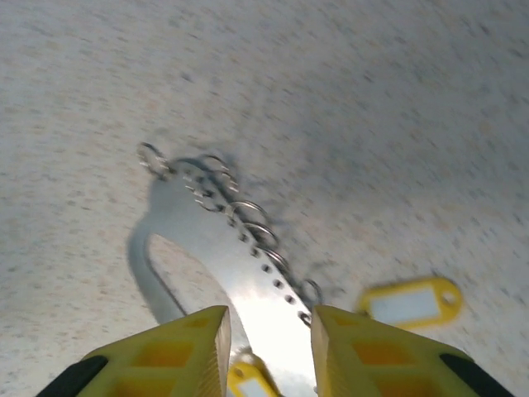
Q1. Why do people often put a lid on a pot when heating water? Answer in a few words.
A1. To make it boil faster.

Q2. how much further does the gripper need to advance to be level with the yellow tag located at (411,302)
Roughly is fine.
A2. Looks like 5 centimetres.

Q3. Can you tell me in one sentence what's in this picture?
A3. A curved, flat metal object with a row of holes and rings rests on a speckled surface, with key tags close by and a gripper reaching in from the bottom.

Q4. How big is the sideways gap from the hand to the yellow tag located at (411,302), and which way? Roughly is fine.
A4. Looks like 7 centimetres to the right.

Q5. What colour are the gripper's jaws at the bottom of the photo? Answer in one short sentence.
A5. The gripper's jaws are mostly yellow.

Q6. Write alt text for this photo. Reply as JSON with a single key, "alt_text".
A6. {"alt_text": "A flat silver metal piece with small rings along its edge lies on a speckled surface near the jaws of a gripper."}

